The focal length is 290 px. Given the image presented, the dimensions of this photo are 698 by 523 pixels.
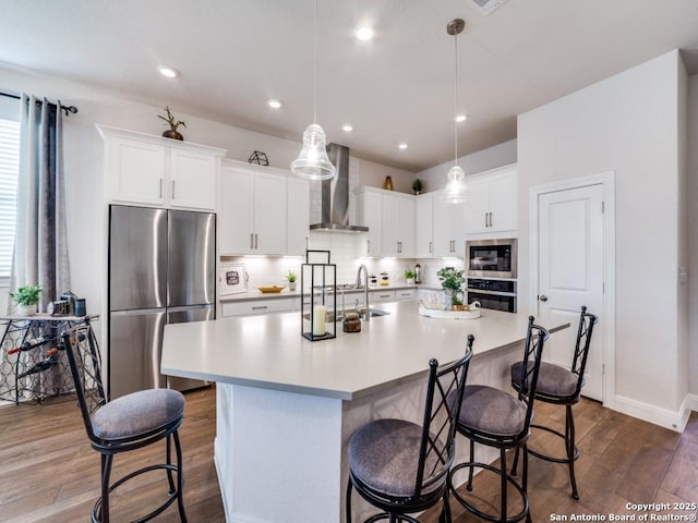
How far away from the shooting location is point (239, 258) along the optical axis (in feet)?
12.6

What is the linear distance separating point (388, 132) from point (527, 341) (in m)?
3.28

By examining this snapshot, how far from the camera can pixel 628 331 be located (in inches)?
103

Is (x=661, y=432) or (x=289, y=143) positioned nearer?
(x=661, y=432)

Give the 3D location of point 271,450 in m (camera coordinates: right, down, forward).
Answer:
(-0.35, 0.84, 1.30)

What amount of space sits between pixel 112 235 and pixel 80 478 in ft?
6.20

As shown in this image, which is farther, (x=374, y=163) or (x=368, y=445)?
(x=374, y=163)

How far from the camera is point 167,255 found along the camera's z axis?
9.61ft

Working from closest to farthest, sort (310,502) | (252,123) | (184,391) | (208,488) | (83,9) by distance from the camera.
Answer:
(310,502)
(208,488)
(83,9)
(184,391)
(252,123)

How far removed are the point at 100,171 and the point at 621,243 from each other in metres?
5.17

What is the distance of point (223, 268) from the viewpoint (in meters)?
3.73

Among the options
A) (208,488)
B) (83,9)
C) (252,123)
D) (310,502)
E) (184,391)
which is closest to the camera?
(310,502)

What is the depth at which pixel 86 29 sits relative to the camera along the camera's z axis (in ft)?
7.25

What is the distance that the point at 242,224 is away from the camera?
3582 mm

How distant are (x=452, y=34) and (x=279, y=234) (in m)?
2.72

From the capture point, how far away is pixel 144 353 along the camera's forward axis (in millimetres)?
2832

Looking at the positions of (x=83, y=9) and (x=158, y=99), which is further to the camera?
(x=158, y=99)

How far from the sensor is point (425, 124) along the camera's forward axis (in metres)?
3.72

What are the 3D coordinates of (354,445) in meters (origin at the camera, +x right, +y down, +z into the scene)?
(0.02, 0.72, 1.14)

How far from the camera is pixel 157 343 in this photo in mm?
2896

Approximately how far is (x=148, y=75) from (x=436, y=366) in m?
3.53

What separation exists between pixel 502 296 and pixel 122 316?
13.6 feet

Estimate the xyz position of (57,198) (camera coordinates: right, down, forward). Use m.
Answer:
(-2.80, -0.60, 2.81)
